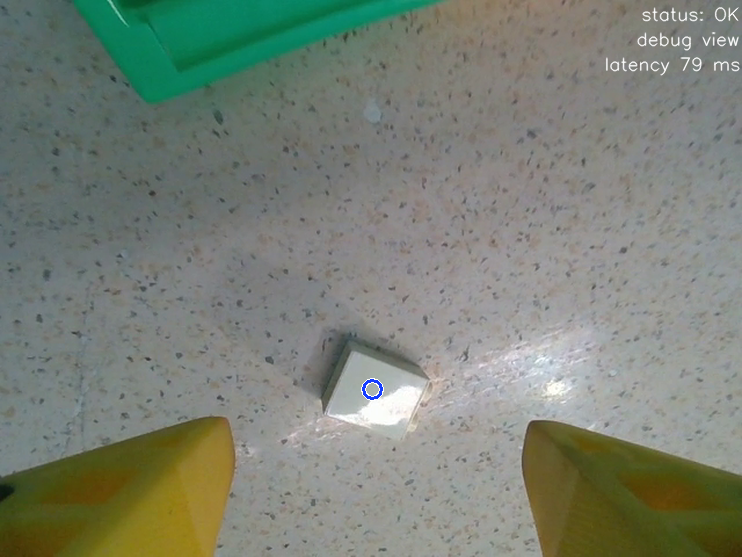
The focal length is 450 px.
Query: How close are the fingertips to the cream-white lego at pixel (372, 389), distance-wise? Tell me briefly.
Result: 103 mm.
